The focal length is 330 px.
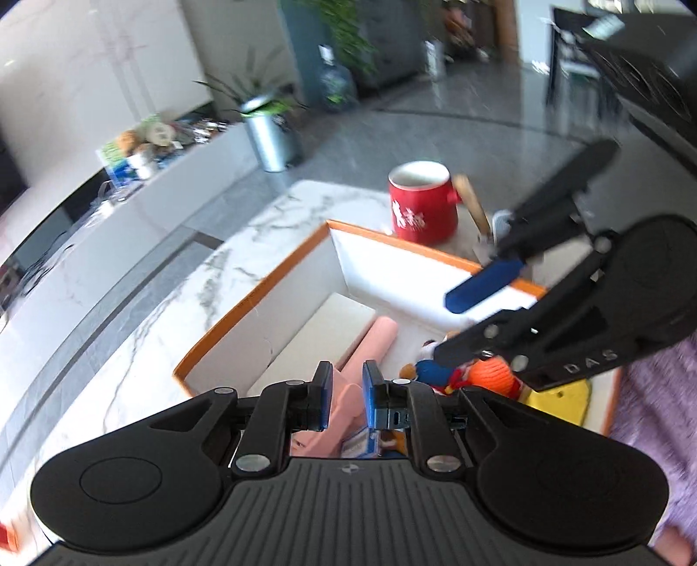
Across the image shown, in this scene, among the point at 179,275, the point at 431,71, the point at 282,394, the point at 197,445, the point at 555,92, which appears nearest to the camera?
the point at 197,445

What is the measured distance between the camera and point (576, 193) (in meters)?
0.106

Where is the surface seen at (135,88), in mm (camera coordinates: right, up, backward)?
(-1104, 1066, -1177)

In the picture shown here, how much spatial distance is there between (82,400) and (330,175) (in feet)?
4.468

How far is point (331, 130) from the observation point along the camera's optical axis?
1.874 m

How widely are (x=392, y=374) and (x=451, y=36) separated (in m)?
4.019

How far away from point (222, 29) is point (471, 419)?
2232mm

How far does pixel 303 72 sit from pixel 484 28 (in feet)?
9.384

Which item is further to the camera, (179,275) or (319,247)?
(179,275)

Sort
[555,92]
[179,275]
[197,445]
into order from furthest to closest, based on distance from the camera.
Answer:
[555,92]
[179,275]
[197,445]

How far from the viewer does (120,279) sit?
1303 millimetres

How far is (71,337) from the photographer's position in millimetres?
1122

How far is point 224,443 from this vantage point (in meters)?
0.075

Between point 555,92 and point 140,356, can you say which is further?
point 555,92

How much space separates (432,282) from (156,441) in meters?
0.213

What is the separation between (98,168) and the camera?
1.207 metres

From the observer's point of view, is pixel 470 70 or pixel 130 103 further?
pixel 470 70

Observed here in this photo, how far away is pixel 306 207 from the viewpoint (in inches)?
18.30

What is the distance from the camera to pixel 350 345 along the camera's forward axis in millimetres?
273

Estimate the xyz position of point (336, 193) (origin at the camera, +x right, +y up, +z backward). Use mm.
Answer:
(-18, 149, -469)

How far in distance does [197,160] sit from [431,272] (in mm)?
1599

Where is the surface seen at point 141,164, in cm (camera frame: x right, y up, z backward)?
(-101.9, 63.6, -128.7)

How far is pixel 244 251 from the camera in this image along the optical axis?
1.400ft
